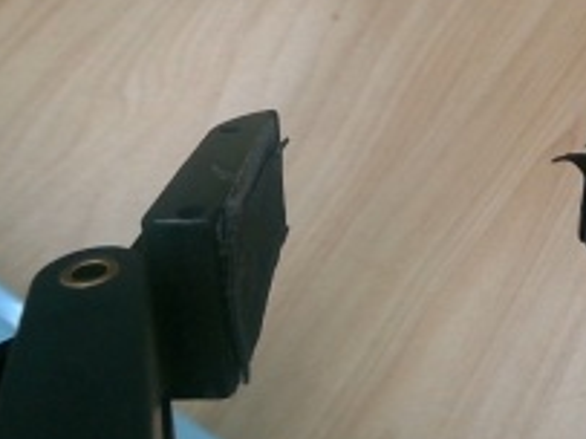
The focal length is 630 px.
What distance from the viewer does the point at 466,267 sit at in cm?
23.0

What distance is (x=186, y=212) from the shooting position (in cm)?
8.1

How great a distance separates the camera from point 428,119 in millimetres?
252

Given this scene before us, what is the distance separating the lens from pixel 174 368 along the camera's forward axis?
0.086 meters

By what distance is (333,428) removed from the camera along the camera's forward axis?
0.698ft

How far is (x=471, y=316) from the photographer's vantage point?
0.223 meters

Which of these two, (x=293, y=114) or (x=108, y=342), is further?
(x=293, y=114)

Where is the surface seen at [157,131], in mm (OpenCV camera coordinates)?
(-51, -35, 253)

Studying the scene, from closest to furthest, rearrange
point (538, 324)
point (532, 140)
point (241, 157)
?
1. point (241, 157)
2. point (538, 324)
3. point (532, 140)

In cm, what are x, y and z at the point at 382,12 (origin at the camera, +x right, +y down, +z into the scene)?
(4.0, -9.2, 27.1)

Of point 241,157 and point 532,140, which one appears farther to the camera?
point 532,140

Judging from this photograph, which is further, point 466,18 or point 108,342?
point 466,18

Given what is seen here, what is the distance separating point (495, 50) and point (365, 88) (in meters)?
0.062

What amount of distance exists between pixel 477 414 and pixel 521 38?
0.161m

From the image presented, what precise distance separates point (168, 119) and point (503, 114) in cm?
13.6

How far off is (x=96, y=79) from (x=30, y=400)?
0.220m

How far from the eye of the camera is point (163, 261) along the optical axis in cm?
8.1

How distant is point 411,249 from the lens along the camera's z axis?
0.233 metres

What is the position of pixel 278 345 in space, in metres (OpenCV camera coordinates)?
(-0.004, 0.043, 0.223)

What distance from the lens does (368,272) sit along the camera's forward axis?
0.230 meters

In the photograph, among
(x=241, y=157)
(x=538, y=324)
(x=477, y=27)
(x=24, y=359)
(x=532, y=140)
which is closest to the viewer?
(x=24, y=359)

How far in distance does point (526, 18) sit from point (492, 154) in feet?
0.242

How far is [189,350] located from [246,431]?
13.9cm
